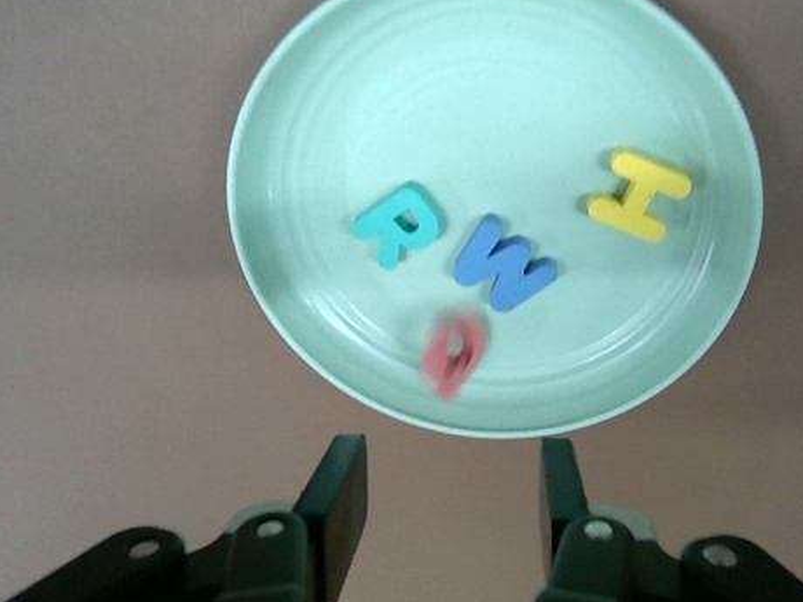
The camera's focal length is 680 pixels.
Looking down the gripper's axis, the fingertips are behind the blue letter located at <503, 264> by 12.0 centimeters.
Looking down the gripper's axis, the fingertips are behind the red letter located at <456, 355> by 13.8 centimeters.
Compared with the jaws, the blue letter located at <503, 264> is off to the right.
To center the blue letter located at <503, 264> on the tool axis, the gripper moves 1.4 centimeters to the right and 4.2 centimeters up.
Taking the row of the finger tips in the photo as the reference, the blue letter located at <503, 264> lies above it.
